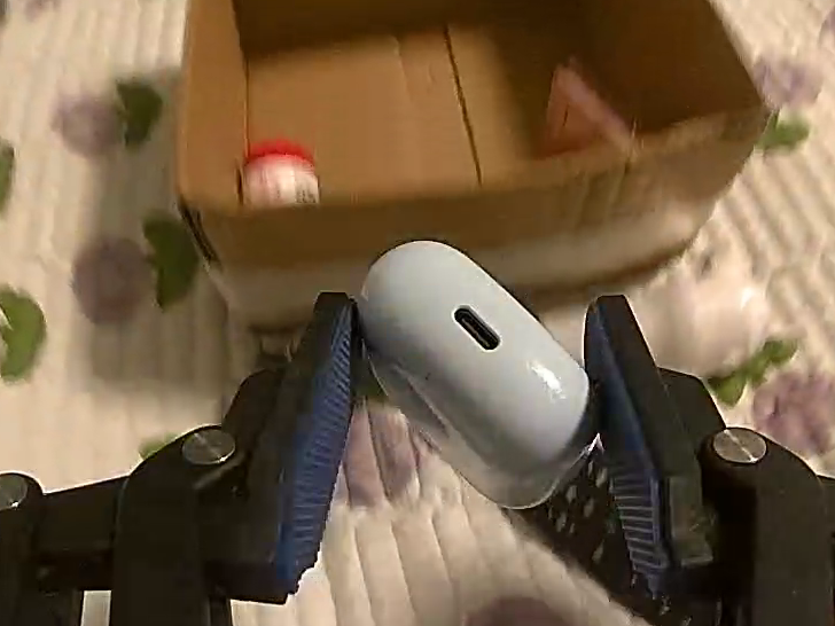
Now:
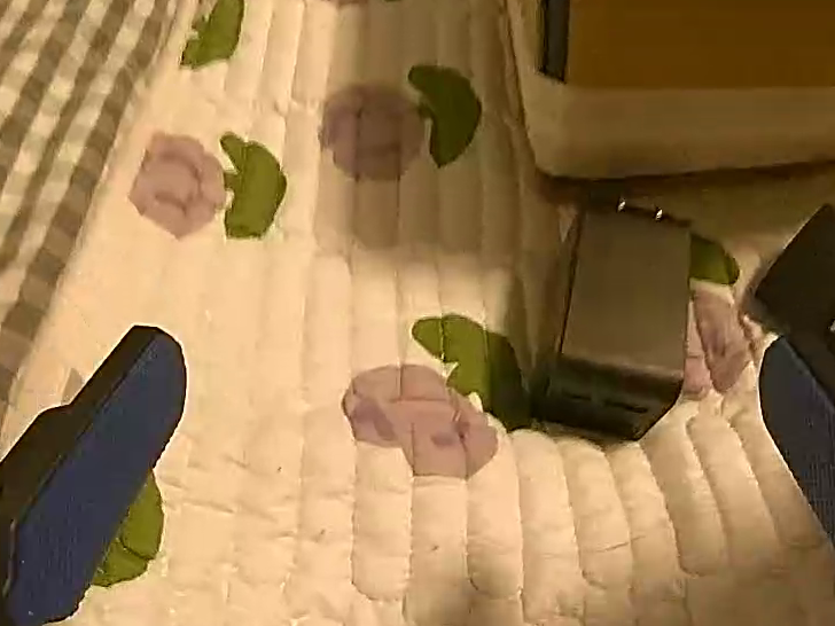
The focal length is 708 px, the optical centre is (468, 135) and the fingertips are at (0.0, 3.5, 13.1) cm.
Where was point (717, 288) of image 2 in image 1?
[391, 412]
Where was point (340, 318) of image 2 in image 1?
[85, 448]
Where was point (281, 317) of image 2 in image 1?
[41, 450]
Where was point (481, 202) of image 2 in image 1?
[196, 340]
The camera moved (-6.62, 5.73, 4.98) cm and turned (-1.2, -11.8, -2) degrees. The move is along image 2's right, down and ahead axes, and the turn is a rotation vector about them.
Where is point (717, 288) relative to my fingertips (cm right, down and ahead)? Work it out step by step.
Match in image 1: (391, 412)
Lens distortion: too large to triangulate
Estimated depth ≈ 23.6 cm
Right of the camera ≈ 8.8 cm
Down from the camera ≈ 5.4 cm
Offset = (right, down, depth) - fingertips = (8.8, 5.4, 23.6) - (0.0, 3.5, 13.1) = (8.8, 1.9, 10.5) cm
Is that point where the fingertips would close? no
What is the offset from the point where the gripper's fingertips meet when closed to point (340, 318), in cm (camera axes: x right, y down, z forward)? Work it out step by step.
Match in image 1: (85, 448)
Lens distortion: too large to triangulate
Estimated depth ≈ 21.6 cm
Right of the camera ≈ -4.1 cm
Down from the camera ≈ 5.8 cm
Offset = (right, down, depth) - fingertips = (-4.1, 5.8, 21.6) - (0.0, 3.5, 13.1) = (-4.1, 2.3, 8.5) cm
Is that point where the fingertips would close? no
